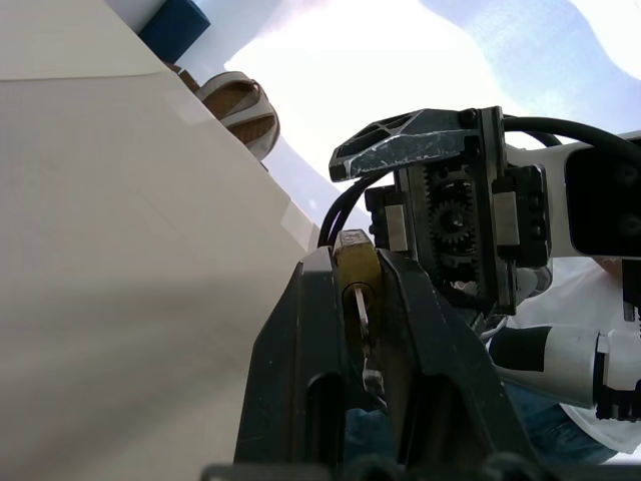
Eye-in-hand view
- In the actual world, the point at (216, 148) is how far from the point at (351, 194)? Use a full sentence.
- As the crow flies, the point at (216, 148) to the point at (351, 194) is 17.9 inches.
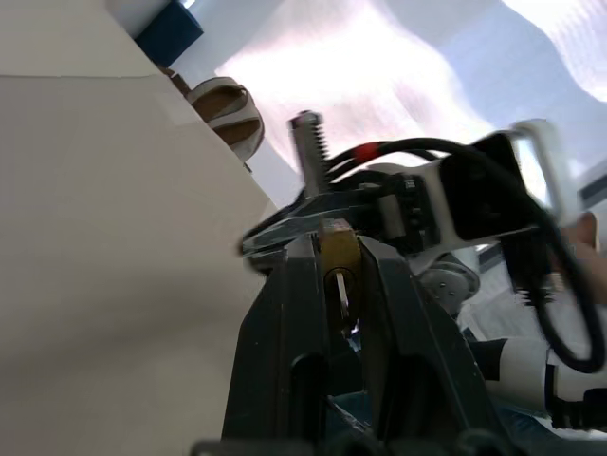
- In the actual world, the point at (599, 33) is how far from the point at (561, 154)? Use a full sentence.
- As the crow flies, the point at (599, 33) to the point at (561, 154) is 50.2 inches.
